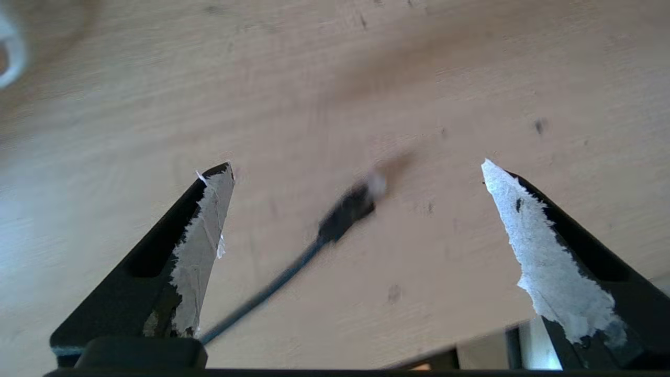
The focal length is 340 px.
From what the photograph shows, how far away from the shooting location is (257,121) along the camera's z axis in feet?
0.535

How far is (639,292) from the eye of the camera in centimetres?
6.9

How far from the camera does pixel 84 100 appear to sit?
0.479ft

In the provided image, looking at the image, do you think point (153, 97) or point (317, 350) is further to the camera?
point (317, 350)

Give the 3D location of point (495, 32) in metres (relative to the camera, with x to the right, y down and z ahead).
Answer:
(0.079, -0.079, 0.167)

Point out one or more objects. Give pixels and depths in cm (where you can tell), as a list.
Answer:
- ethernet cable [335, 223]
- table [471, 78]: 17.4 cm

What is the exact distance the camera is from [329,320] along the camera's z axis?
222mm

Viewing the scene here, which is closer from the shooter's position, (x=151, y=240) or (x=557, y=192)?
(x=151, y=240)

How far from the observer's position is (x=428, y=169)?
0.190 m

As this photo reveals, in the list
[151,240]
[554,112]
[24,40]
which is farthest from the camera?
[554,112]

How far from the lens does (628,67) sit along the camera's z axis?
188 millimetres

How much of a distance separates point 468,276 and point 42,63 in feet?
0.827

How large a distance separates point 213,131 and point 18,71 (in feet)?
0.256

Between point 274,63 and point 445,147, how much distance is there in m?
0.100

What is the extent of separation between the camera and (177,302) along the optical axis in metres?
0.075

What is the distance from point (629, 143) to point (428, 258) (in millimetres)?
143

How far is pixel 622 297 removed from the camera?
0.224 ft

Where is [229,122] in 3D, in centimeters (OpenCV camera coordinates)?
(-5.0, -3.3, 16.1)
